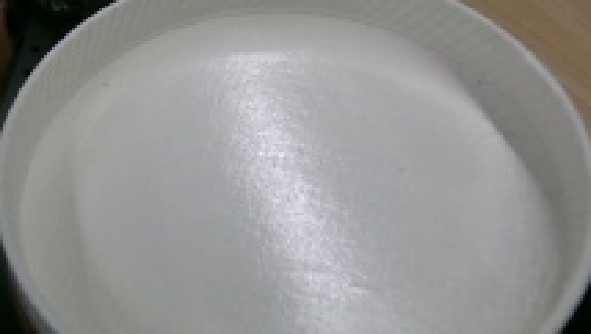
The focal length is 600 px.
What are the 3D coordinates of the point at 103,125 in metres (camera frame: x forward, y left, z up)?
(0.092, 0.030, 0.007)

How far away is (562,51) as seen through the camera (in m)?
0.485

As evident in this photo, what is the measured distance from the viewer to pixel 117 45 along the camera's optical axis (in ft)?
0.320

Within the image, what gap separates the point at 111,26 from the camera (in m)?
0.095

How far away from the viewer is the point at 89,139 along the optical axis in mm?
90

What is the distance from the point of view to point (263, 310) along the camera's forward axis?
7.6 cm

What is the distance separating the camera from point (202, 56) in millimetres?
101

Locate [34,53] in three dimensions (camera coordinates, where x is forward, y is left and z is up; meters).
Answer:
(0.227, 0.104, 0.045)

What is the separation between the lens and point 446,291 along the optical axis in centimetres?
7.9

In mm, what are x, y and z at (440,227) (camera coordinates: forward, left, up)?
(84, -19, -8)

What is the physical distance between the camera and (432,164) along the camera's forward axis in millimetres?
90

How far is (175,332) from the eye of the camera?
2.87 inches
